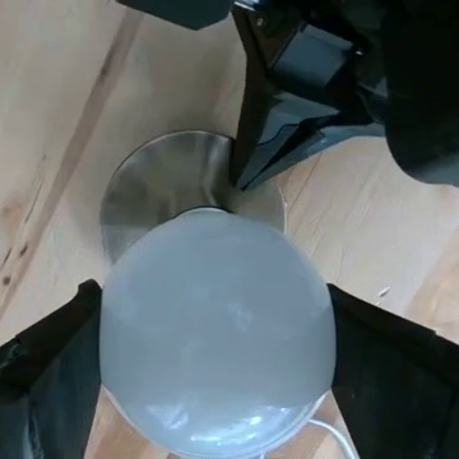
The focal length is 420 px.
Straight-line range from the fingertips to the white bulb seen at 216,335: 21 mm.
